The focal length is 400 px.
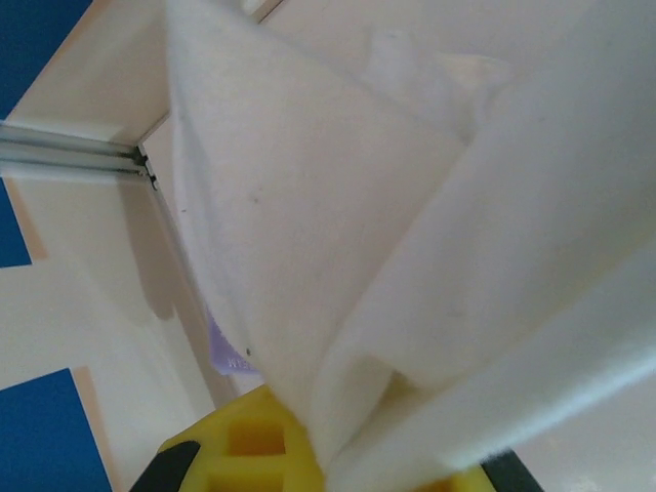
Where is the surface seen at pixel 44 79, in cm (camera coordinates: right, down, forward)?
(-26.3, -15.4, 37.0)

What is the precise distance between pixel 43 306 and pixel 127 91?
0.773 ft

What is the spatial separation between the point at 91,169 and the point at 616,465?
0.586m

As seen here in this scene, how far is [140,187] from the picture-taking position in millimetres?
532

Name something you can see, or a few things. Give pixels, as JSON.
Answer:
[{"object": "white folds", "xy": [411, 206]}]

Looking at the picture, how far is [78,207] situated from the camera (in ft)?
1.499

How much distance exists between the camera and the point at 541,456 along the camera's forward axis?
310mm

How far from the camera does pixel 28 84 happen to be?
36.7 centimetres

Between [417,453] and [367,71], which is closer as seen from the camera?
[417,453]

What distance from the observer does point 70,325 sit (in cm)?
39.2

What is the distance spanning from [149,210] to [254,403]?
515 millimetres

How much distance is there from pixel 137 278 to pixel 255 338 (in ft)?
1.491

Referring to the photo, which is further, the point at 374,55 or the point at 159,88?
the point at 159,88

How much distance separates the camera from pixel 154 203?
0.522m

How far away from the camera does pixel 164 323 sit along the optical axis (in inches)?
18.85

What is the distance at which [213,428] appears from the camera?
6.7 centimetres

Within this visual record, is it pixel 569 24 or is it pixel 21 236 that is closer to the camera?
pixel 569 24

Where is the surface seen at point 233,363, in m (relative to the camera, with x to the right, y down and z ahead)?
(-0.095, 0.118, 0.403)
